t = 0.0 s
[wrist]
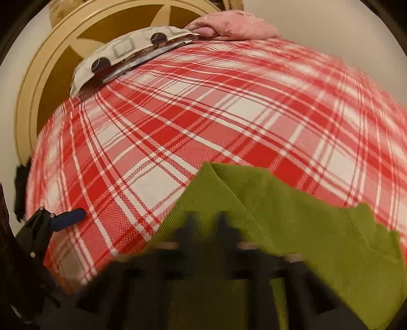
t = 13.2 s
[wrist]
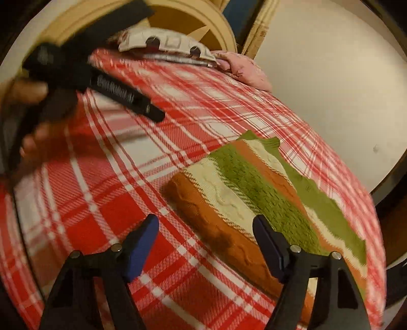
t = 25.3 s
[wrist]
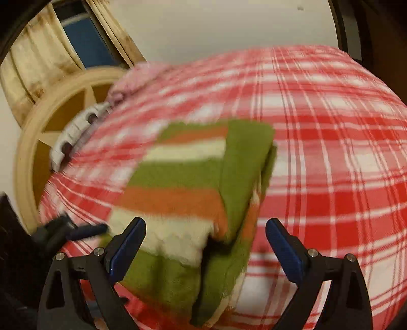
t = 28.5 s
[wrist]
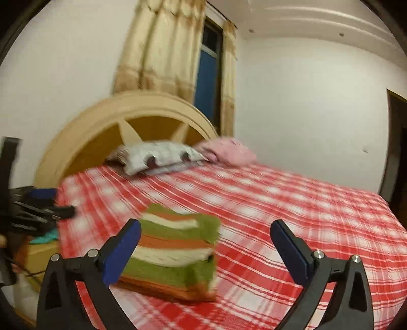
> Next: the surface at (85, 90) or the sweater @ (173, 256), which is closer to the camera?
sweater @ (173, 256)
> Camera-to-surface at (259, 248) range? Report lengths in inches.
14.0
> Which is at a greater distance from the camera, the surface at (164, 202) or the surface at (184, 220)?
surface at (164, 202)
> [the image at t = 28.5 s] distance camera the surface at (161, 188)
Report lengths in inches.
26.8
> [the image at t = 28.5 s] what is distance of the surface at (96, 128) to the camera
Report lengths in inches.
29.7
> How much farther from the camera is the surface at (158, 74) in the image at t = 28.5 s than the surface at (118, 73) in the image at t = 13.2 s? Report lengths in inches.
26.5
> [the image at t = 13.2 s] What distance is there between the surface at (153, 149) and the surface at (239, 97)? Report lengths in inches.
19.3
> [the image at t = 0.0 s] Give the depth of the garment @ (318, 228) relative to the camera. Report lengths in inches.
4.3
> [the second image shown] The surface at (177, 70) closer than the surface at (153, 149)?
no
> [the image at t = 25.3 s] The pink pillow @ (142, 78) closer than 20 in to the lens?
no
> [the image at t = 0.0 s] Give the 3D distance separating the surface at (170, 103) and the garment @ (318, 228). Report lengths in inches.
11.2
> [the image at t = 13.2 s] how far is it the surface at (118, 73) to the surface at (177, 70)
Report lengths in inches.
10.5
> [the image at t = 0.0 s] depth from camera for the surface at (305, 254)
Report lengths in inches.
4.0
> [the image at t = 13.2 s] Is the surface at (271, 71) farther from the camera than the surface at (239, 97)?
yes
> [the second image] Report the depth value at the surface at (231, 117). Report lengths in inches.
14.7
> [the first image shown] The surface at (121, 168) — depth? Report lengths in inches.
7.6
